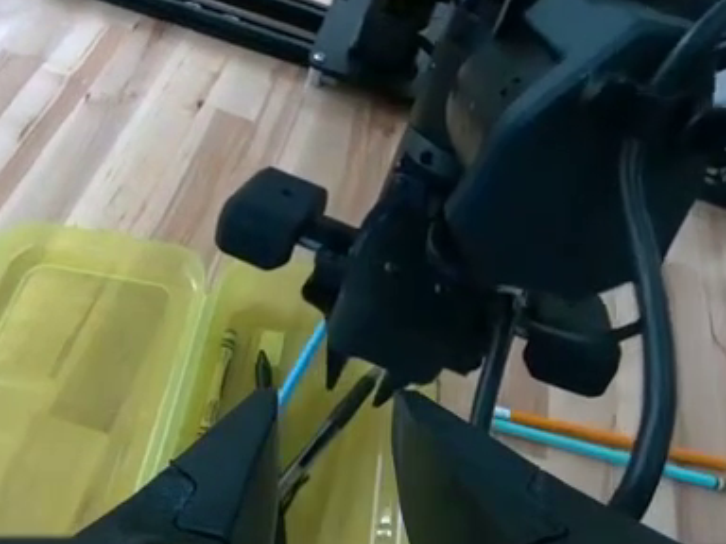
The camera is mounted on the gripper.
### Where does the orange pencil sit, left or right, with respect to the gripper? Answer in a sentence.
Horizontally, the orange pencil is offset from the gripper to the right.

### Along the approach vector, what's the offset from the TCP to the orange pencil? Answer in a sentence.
Moving straight along its axis, the tool tip reaches the level of the orange pencil after 10.2 in.

